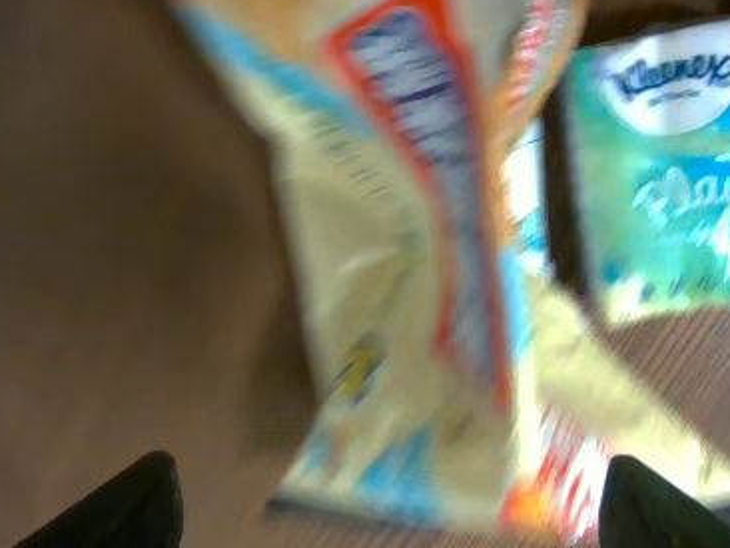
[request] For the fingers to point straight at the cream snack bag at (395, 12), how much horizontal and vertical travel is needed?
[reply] Right: 0.2 cm, then up: 6.0 cm.
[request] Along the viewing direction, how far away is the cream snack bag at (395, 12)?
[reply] Around 14.1 cm.
